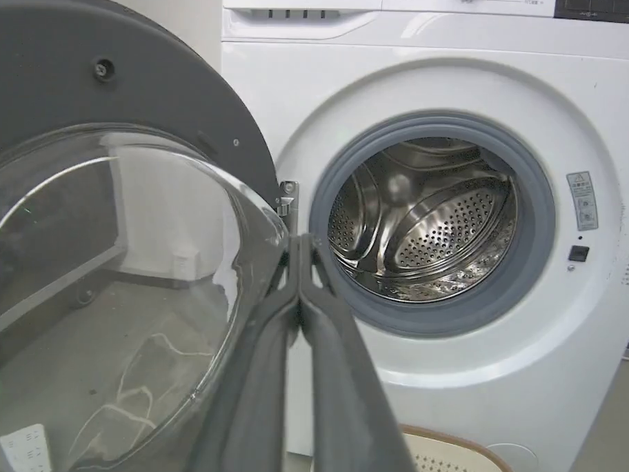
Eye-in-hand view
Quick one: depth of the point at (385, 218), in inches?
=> about 33.3 inches
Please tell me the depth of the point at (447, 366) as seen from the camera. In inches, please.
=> about 21.0 inches
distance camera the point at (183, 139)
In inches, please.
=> about 11.2 inches
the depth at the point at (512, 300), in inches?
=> about 19.2 inches
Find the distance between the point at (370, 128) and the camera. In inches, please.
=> about 17.4 inches
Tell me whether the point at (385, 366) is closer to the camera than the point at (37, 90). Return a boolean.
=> false
